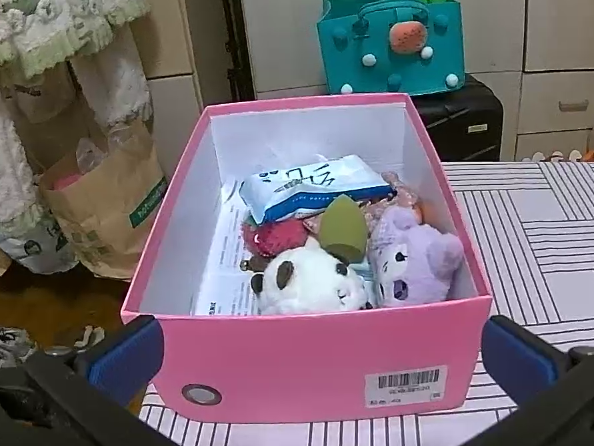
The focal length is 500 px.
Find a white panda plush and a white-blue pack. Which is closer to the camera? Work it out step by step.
White panda plush: at (305, 278), depth ~ 33.5 cm
White-blue pack: at (302, 191), depth ~ 42.3 cm
Compare the depths: 33.5 < 42.3
Closer to the camera: white panda plush
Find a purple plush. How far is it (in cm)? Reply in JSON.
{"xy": [417, 260], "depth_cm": 32.7}
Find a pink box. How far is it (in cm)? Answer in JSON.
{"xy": [269, 368], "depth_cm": 27.6}
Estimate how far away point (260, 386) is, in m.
0.287
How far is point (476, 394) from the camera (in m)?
0.320
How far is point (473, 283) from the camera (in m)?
0.279
